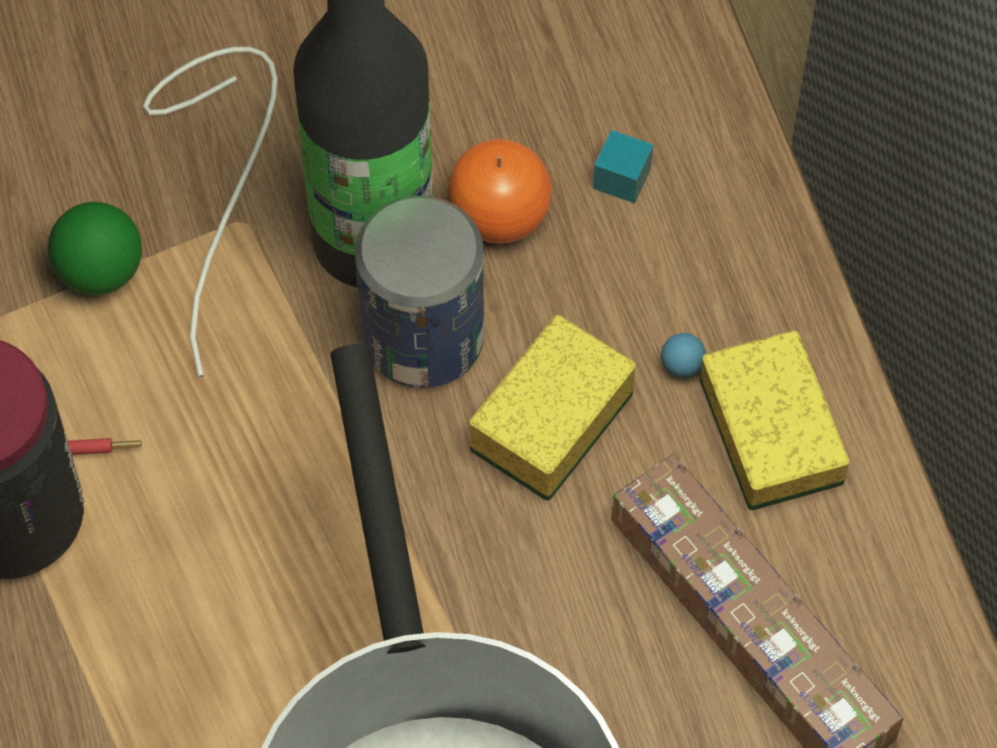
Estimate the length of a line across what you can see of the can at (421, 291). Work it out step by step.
Physical size: about 7.2 cm
Edge pixels: (358, 292), (483, 291)
Size in the image = sqrt((483 - 358)^2 + (292 - 291)^2) = 125 px
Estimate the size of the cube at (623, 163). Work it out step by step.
Physical size: about 3.9 cm
Edge pixels: (612, 195), (633, 137)
Size in the image = sqrt((633 - 612)^2 + (195 - 137)^2) = 62 px
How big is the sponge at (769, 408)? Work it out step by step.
Physical size: about 9.8 cm
Edge pixels: (745, 343), (803, 495)
Size in the image = sqrt((803 - 745)^2 + (495 - 343)^2) = 163 px
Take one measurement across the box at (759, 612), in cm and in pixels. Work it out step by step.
Physical size: about 5.4 cm
Edge pixels: (719, 647), (790, 586)
Size in the image = sqrt((790 - 719)^2 + (647 - 586)^2) = 94 px
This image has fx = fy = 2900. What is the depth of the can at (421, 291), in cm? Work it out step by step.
Depth = focal length * physical size / size in the image = 2900 * 7.2 / 125 = 167.0 cm
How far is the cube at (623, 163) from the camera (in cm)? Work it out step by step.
Depth = focal length * physical size / size in the image = 2900 * 3.9 / 62 = 182.4 cm
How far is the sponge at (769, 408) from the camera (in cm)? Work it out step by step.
Depth = focal length * physical size / size in the image = 2900 * 9.8 / 163 = 174.4 cm
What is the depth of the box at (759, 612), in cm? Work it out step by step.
Depth = focal length * physical size / size in the image = 2900 * 5.4 / 94 = 166.6 cm
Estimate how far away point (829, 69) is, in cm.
232.7
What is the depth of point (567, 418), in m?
1.693
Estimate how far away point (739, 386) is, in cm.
171.2
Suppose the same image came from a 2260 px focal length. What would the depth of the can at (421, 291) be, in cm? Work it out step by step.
Depth = focal length * physical size / size in the image = 2260 * 7.2 / 125 = 130.2 cm
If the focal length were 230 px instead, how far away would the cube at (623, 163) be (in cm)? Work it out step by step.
Depth = focal length * physical size / size in the image = 230 * 3.9 / 62 = 14.5 cm
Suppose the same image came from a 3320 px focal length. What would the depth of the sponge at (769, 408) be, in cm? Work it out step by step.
Depth = focal length * physical size / size in the image = 3320 * 9.8 / 163 = 199.6 cm
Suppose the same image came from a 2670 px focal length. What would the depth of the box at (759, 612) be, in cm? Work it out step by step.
Depth = focal length * physical size / size in the image = 2670 * 5.4 / 94 = 153.4 cm
